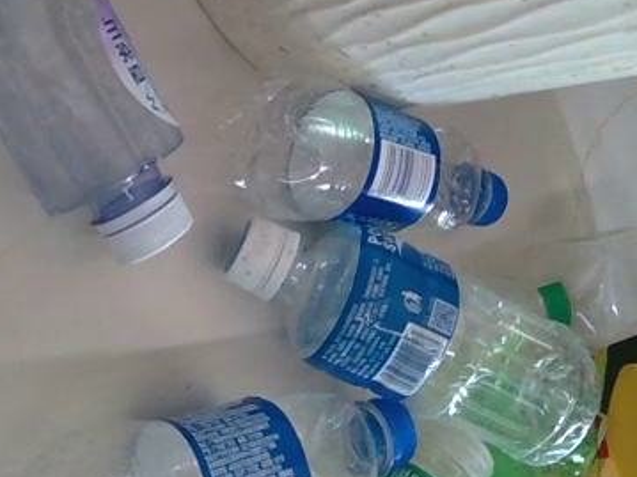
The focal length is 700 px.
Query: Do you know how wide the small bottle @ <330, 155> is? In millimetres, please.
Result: 51 mm.
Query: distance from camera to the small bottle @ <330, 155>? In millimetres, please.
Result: 275 mm.
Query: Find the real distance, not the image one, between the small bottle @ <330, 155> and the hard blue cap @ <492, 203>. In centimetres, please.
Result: 12.0 cm.
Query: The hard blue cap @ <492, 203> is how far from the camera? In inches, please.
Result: 13.9 in.
